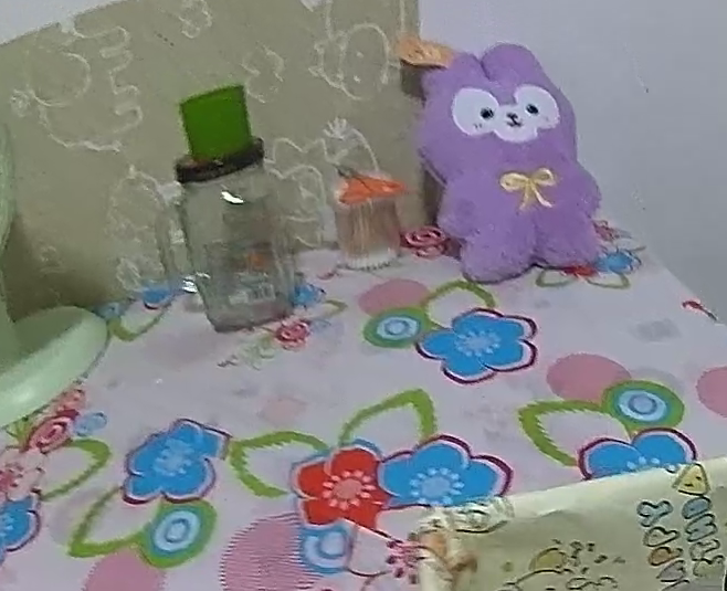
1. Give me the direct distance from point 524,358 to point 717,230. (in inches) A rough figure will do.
approx 17 inches
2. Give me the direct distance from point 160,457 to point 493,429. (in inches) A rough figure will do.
approx 8 inches
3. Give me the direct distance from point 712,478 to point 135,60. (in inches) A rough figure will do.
approx 23 inches
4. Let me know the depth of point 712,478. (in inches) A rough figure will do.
That's 8 inches.
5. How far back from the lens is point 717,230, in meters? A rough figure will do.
The camera is 0.72 meters from point 717,230.
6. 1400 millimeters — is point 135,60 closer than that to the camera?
yes
